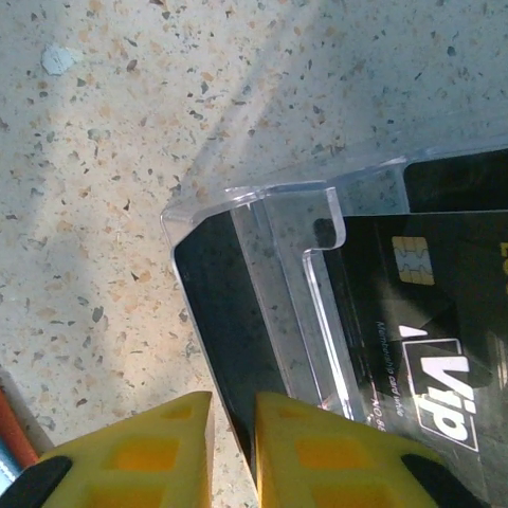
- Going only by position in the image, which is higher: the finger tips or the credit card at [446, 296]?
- the credit card at [446, 296]
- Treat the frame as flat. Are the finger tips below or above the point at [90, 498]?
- above
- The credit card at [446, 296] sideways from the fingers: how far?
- right 1.5 inches
